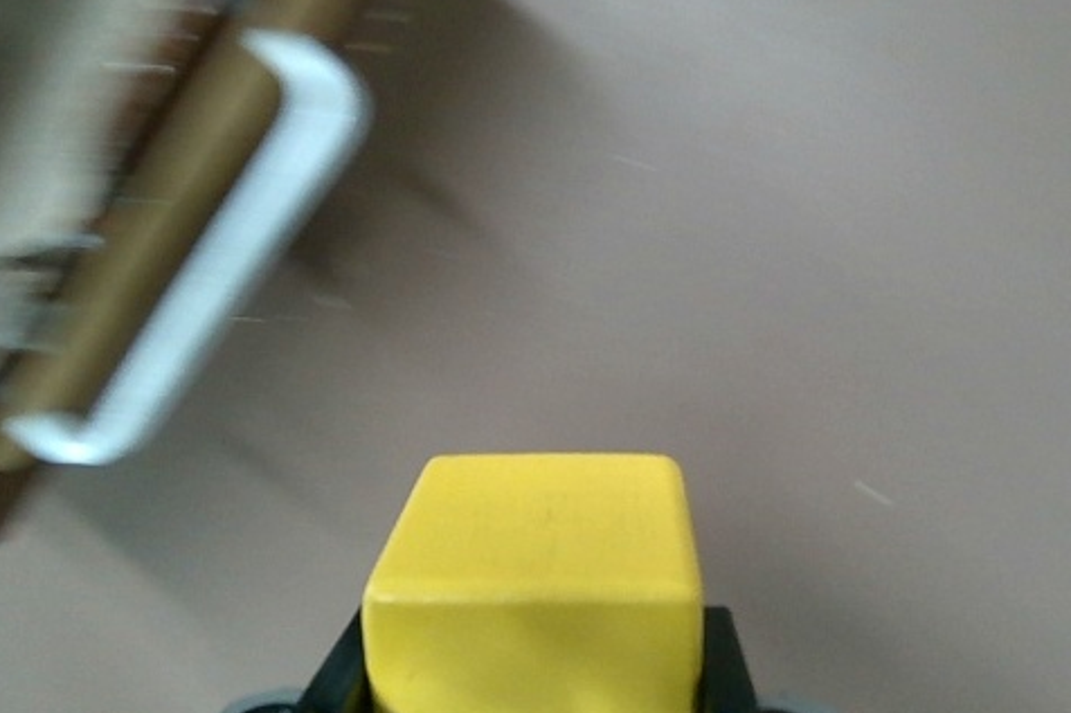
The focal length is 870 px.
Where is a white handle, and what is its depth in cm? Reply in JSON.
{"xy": [325, 113], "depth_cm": 27.1}
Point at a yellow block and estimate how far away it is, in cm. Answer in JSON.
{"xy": [536, 590], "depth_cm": 12.7}
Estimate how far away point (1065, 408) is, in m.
0.382
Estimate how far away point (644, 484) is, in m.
0.162
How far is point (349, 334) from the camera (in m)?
0.437
